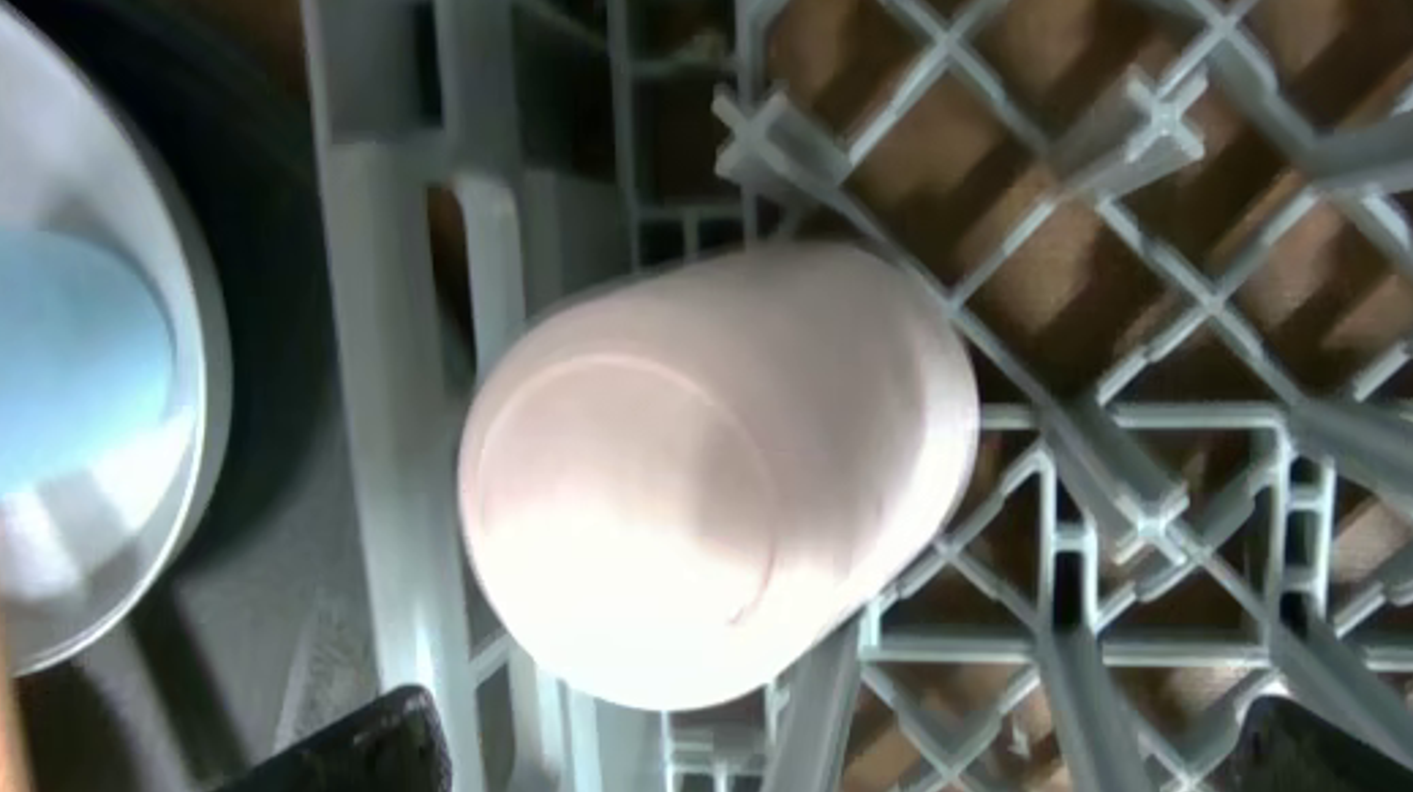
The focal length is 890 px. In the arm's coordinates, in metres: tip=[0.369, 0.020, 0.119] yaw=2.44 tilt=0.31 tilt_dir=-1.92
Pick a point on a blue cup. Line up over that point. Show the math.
Blue cup: pixel (66, 344)
Spot straight below the gripper: (847, 635)
Gap right in the image ≈ -0.181 m
Gap up in the image ≈ 0.036 m
Image right, in the arm's axes = (cos(yaw), sin(yaw)) = (cos(2.44), sin(2.44)) = (-0.764, 0.645)
Image up, in the arm's axes = (-sin(yaw), cos(yaw)) = (-0.645, -0.764)
Move = gap right · image right + gap up · image up = -0.181 · (-0.764, 0.645) + 0.036 · (-0.645, -0.764) = (0.115, -0.144) m
Goal = tip + move = (0.369, 0.020) + (0.115, -0.144) = (0.484, -0.124) m
Length of the move = √(0.115² + (-0.144)²) = 0.184 m
Lined up already (within 0.02 m)? 0.184 ≥ 0.02, so no
